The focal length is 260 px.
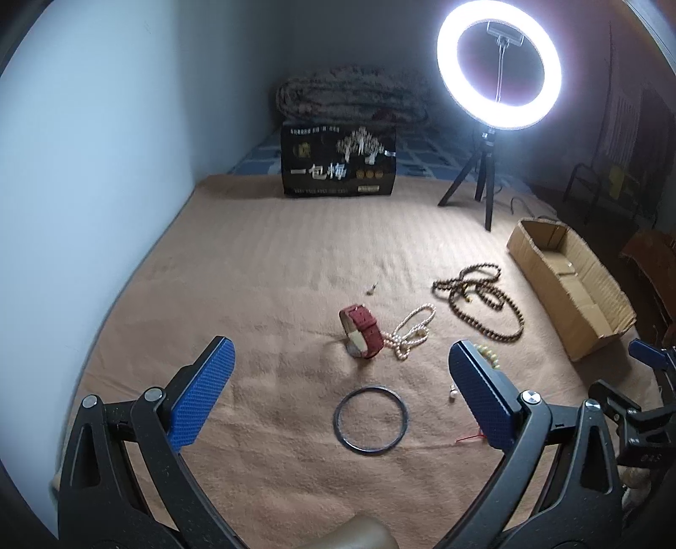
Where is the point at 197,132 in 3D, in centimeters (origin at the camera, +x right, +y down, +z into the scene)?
(-34.8, -33.0, 51.1)

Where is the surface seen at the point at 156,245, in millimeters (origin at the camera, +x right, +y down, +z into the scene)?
(-340, -39, 400)

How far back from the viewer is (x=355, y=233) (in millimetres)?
435

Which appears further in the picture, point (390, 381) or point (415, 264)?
point (415, 264)

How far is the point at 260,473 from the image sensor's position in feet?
0.559

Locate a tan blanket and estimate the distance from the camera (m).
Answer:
(262,270), 0.362 m

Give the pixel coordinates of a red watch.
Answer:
(360, 332)

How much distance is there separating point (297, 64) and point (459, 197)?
1288 mm

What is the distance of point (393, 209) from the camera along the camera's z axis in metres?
0.502

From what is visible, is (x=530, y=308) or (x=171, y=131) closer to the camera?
(x=530, y=308)

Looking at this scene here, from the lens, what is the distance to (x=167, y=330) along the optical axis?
275 mm

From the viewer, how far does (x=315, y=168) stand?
19.27 inches

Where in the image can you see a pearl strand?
(412, 327)

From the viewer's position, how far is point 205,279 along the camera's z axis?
13.58 inches

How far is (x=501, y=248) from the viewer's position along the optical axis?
417mm

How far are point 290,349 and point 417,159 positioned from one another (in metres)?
0.756

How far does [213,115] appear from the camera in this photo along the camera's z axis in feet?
1.847

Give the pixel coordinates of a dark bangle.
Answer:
(371,419)

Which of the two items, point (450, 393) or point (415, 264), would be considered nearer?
point (450, 393)

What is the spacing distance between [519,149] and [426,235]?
1643mm

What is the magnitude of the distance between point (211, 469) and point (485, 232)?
1.861ft
